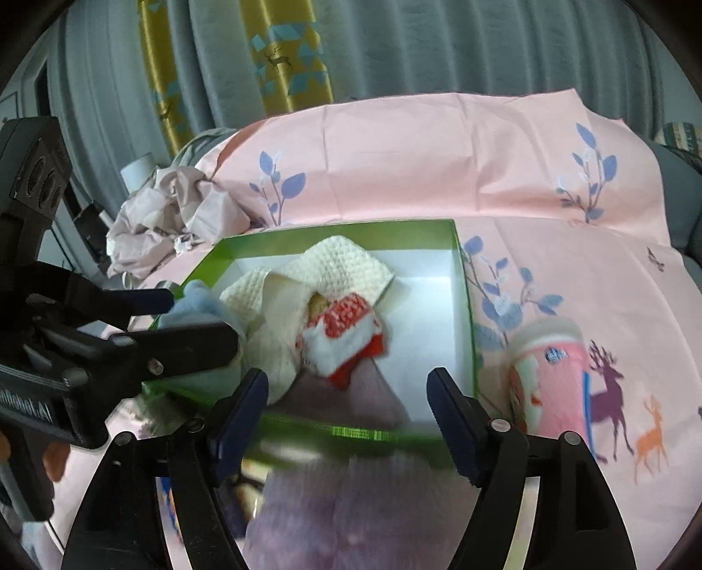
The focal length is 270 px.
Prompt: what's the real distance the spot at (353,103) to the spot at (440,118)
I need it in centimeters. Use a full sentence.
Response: The spot at (440,118) lies at a distance from the spot at (353,103) of about 16.3 centimeters.

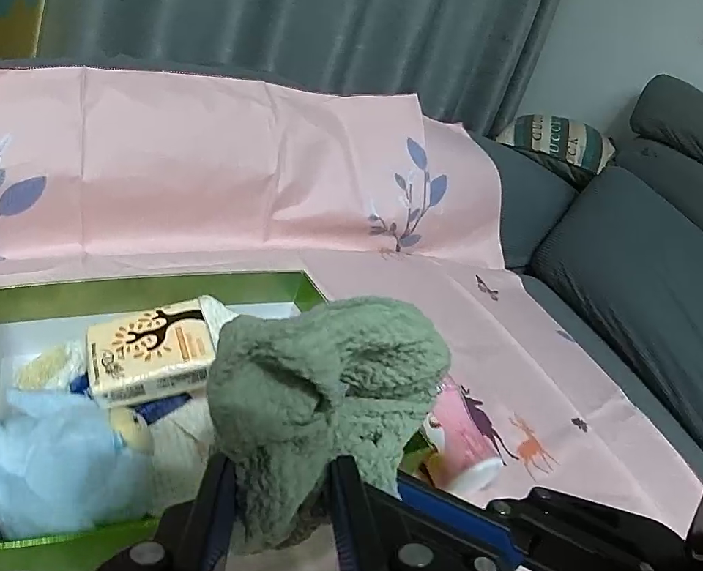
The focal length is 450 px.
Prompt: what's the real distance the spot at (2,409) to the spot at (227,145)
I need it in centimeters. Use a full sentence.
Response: The spot at (227,145) lies at a distance from the spot at (2,409) of about 39.9 centimeters.

